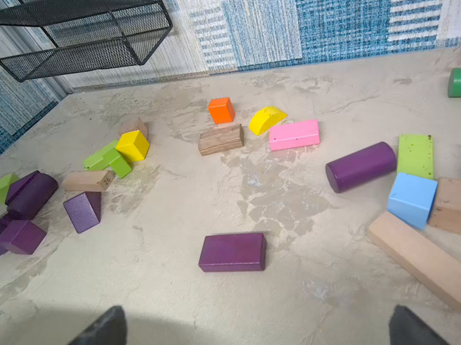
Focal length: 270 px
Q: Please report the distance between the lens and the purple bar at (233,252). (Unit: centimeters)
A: around 24.3 centimeters
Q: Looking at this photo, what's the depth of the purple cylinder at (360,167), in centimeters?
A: around 25.4 centimeters
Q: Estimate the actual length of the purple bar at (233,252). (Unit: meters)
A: around 0.062 meters
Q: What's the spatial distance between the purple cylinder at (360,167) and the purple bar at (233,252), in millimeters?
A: around 140 millimeters
